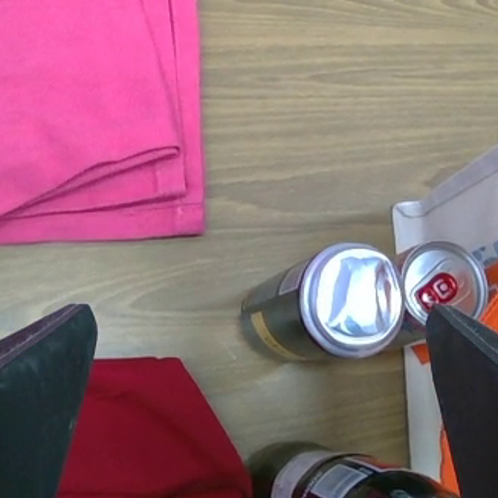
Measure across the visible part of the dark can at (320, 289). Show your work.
True size ~ 5.1 cm
Opposite edges: (319, 253), (323, 358)
Apparent size = sqrt((323 - 319)**2 + (358 - 253)**2) = 105 px
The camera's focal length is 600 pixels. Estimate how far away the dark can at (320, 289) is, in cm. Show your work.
Distance from the camera = focal length * true size / apparent size = 600 * 5.1 / 105 = 29.1 cm
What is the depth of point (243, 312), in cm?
40.5
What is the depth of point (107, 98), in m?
0.404
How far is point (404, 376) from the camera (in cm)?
44.0
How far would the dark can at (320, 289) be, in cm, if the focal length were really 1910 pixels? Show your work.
Distance from the camera = focal length * true size / apparent size = 1910 * 5.1 / 105 = 92.8 cm
